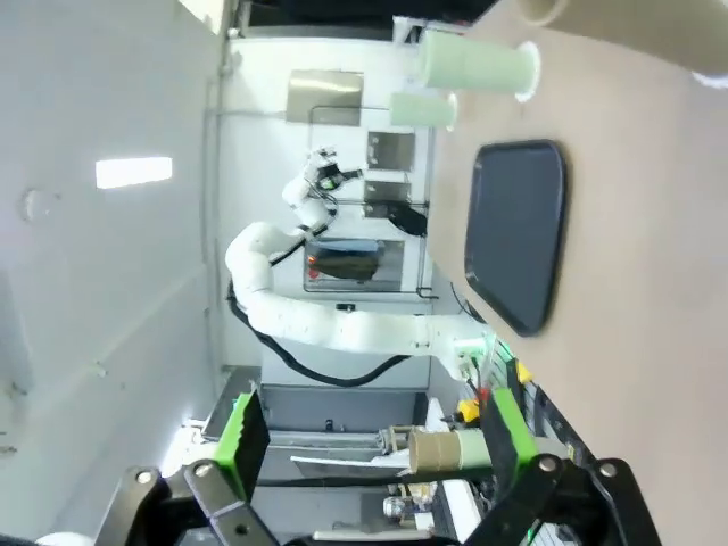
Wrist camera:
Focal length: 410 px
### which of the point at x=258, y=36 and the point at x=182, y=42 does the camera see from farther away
The point at x=258, y=36.

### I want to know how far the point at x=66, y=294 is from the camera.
About 1.84m.

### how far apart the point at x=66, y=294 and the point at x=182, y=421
About 2.06m.

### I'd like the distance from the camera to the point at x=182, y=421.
About 3.48m.

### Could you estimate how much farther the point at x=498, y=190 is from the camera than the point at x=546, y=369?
About 0.16m.

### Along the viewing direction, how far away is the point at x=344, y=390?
About 5.02m.

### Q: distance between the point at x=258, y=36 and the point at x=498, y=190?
About 4.32m.

